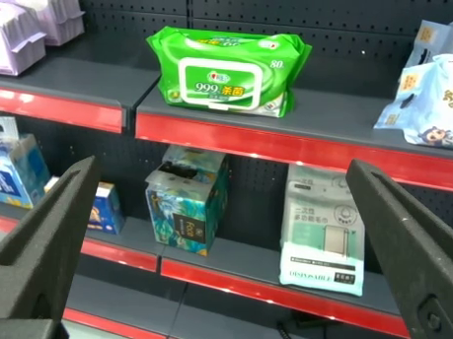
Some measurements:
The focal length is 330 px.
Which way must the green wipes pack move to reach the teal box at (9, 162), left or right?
left
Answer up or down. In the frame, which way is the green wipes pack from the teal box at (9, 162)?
up
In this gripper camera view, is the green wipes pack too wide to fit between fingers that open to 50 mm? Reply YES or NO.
YES
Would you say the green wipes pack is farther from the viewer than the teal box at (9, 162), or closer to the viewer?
closer
